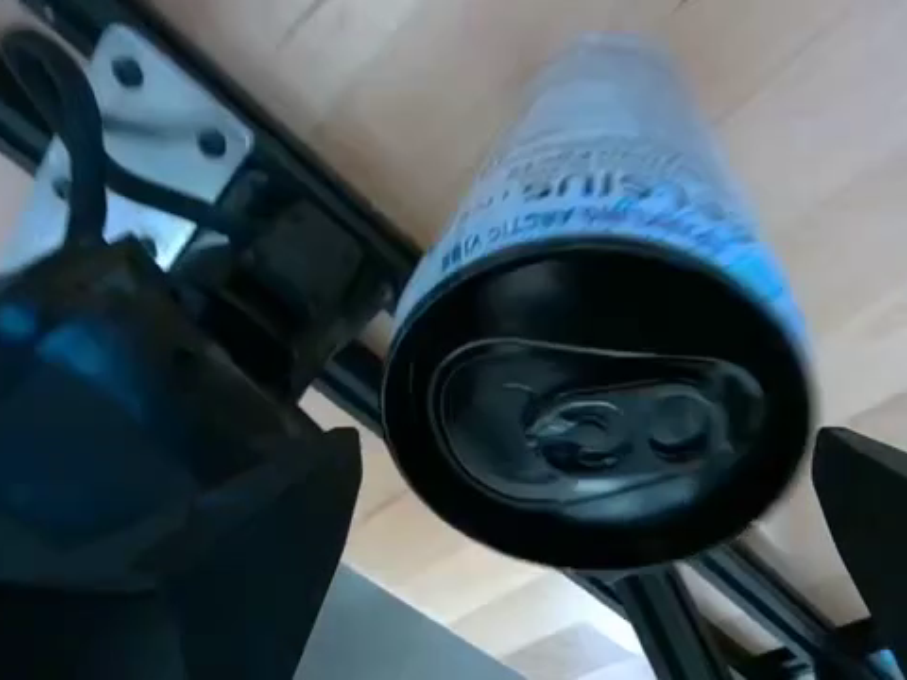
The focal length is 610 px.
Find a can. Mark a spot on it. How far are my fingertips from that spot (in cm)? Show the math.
Where the fingertips would meet: at (580, 453), depth ~ 11.0 cm
Can: at (599, 399), depth ~ 8.0 cm
Forward = object depth - fingertip depth = 8.0 - 11.0 = -3.0 cm
Right of the fingertips ~ 0.0 cm
Down from the fingertips ~ -1.2 cm
Total distance = sqrt(forward**2 + right**2 + down**2) = sqrt((-3.0)**2 + 0.0**2 + (-1.2)**2) = 3.2 cm
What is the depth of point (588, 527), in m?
0.09
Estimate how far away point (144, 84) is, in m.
0.19
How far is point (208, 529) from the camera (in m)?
0.07
